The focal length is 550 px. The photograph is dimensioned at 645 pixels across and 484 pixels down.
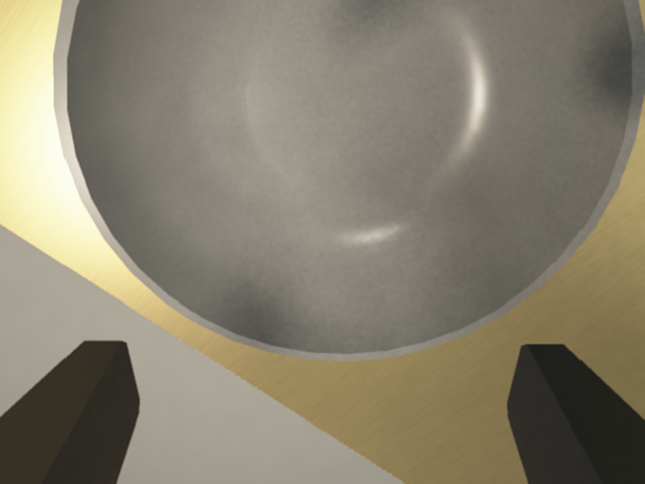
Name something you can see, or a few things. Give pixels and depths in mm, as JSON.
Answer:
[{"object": "bowl", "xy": [347, 156], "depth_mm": 174}]

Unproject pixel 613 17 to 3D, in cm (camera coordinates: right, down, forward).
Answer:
(6.6, -5.1, 12.5)

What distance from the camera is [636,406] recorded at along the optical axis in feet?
0.79

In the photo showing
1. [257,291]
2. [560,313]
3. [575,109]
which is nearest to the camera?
[575,109]

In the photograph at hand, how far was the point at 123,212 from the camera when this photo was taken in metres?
0.15

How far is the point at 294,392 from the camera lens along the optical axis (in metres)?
0.23

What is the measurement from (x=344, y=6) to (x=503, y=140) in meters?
0.06

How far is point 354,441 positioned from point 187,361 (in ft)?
2.95

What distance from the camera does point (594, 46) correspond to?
13.4 cm

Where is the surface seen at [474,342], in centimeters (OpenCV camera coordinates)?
(6.1, 4.0, 22.0)

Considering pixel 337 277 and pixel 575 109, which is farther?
pixel 337 277

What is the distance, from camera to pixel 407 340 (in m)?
0.17

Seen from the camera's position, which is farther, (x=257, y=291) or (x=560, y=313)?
(x=560, y=313)

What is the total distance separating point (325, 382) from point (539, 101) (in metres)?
0.14

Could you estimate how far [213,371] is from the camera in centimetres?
110.5

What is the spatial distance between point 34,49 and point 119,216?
0.06 metres

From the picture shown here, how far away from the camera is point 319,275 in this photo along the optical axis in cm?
18.4

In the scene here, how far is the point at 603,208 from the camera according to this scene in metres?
0.15
